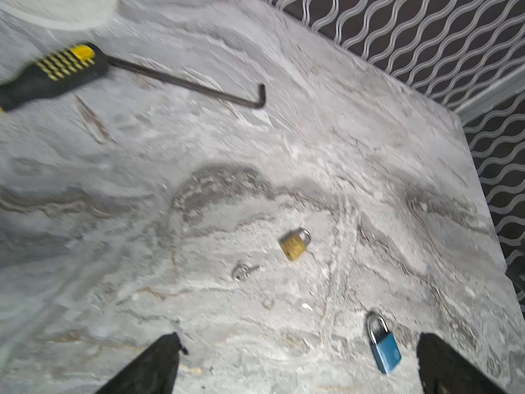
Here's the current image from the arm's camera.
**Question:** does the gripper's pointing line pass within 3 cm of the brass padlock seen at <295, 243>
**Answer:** No

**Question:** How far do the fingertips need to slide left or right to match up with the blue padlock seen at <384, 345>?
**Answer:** Approximately 11.1 cm to the right.

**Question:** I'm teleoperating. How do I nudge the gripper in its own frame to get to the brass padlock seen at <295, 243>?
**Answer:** Shift 0.3 cm to the left, 8.2 cm down and 19.0 cm forward.

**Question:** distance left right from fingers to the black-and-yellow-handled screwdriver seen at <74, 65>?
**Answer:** Something like 19.7 cm to the left.

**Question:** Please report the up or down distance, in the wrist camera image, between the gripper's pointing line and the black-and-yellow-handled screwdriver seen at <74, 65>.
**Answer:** It's 9.4 cm up.

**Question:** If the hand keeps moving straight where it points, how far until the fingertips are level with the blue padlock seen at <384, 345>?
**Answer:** Around 15.0 cm to go.

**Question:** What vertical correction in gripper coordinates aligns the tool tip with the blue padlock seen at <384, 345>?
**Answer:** For the arm to point straight at the blue padlock seen at <384, 345>, its up/down shift in the tool frame is 20.3 cm down.

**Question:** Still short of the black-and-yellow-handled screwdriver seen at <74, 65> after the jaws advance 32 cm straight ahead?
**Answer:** No

